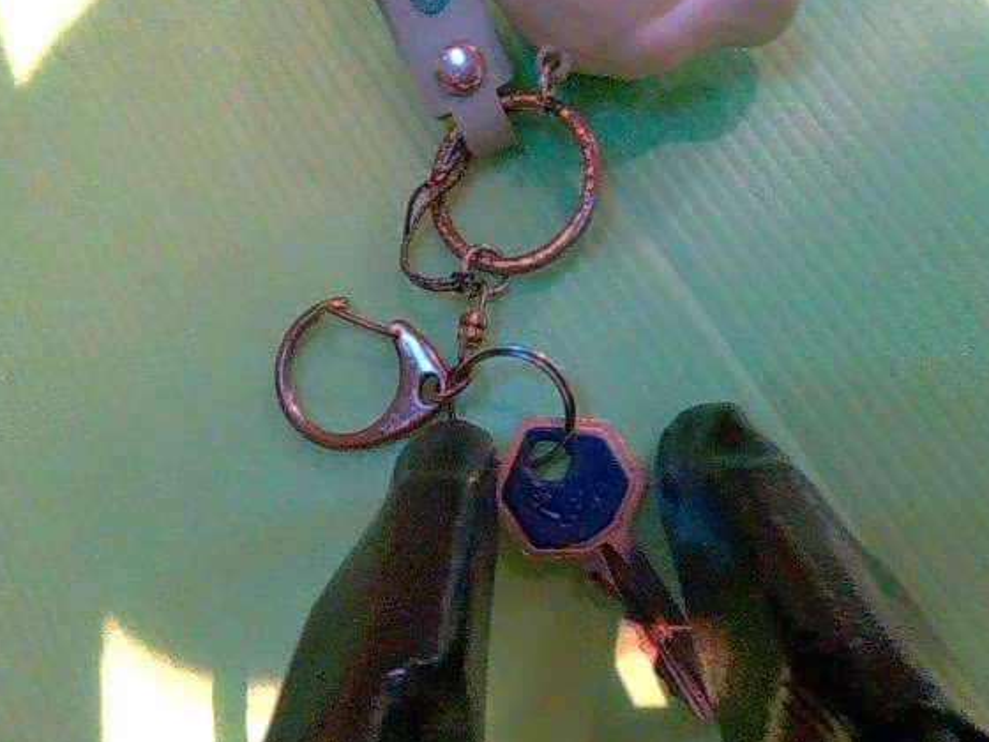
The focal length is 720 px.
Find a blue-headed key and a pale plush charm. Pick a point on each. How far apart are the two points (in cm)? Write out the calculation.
Blue-headed key: pixel (576, 514), depth ≈ 10.1 cm
Pale plush charm: pixel (619, 32), depth ≈ 9.5 cm
Difference across the image ≈ 6.6 cm
Depth difference = 10.1 - 9.5 = 0.6 cm
Distance = sqrt(difference across the image^2 + depth difference^2) = sqrt(6.6^2 + 0.6^2) = 6.6 cm
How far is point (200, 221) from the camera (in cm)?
12.1
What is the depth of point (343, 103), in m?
0.119
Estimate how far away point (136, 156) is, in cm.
12.5
